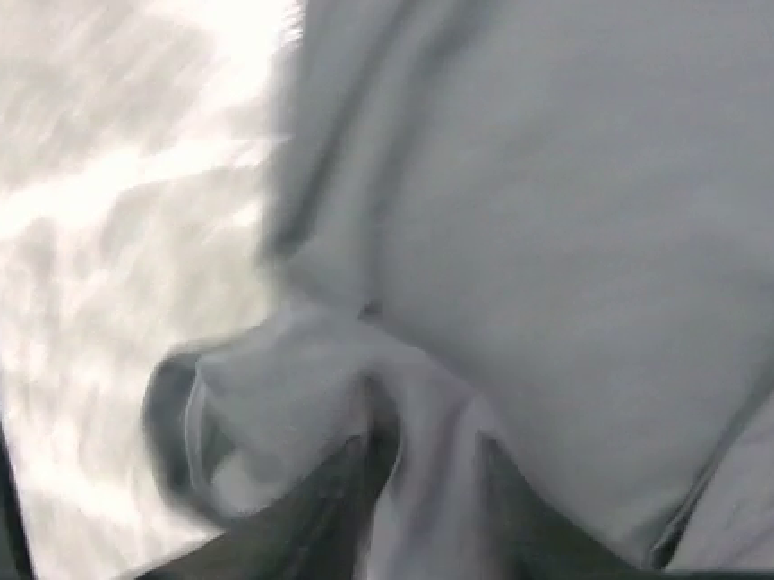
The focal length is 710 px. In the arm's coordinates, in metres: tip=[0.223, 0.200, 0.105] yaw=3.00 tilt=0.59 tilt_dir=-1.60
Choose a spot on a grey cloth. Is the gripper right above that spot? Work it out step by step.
Grey cloth: pixel (593, 172)
Spot straight below the gripper: (453, 340)
Gap right in the image ≈ 0.044 m
Gap up in the image ≈ 0.056 m
Image right, in the arm's axes = (cos(yaw), sin(yaw)) = (cos(3.00), sin(3.00)) = (-0.990, 0.141)
Image up, in the arm's axes = (-sin(yaw), cos(yaw)) = (-0.141, -0.990)
Move = gap right × image right + gap up × image up = 0.044 × (-0.990, 0.141) + 0.056 × (-0.141, -0.990) = (-0.051, -0.049) m
Target = tip + move = (0.223, 0.200) + (-0.051, -0.049) = (0.172, 0.151) m
Length of the move = √((-0.051)² + (-0.049)²) = 0.071 m
Lined up (within 0.02 m)? 0.071 ≥ 0.02, so no
